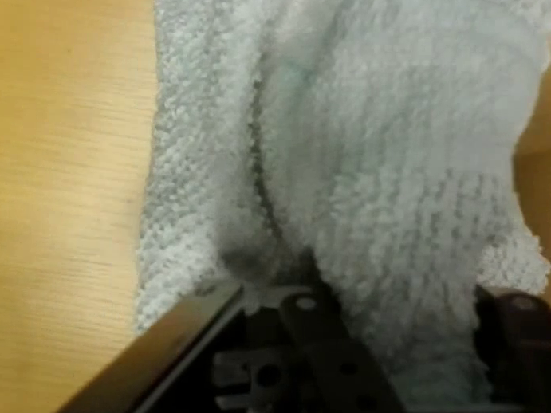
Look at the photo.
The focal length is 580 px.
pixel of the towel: x=407, y=130
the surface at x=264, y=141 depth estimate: 0.173 meters.
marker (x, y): Not in view.
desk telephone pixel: Desk telephone not visible.
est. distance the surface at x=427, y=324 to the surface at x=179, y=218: 0.087 meters.
